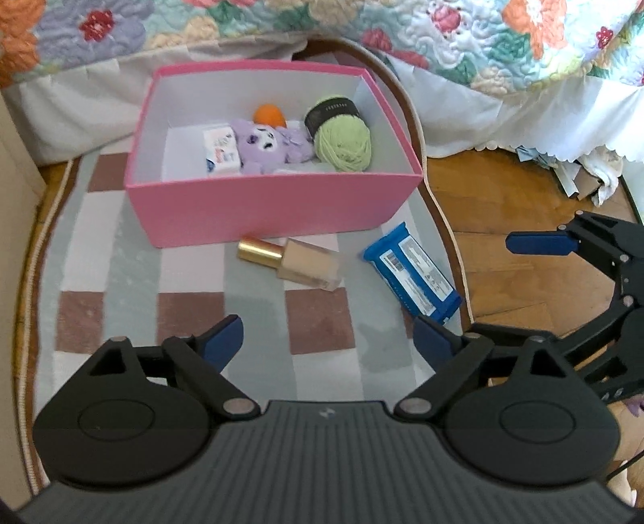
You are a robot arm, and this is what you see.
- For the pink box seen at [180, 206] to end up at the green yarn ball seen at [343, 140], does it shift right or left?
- right
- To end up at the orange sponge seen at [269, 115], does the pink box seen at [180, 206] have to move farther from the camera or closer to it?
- farther
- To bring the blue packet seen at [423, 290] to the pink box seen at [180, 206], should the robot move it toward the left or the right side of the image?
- left
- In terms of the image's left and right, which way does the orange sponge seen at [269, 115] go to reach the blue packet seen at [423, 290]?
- right
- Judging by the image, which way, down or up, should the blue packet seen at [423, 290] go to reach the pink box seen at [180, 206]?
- up
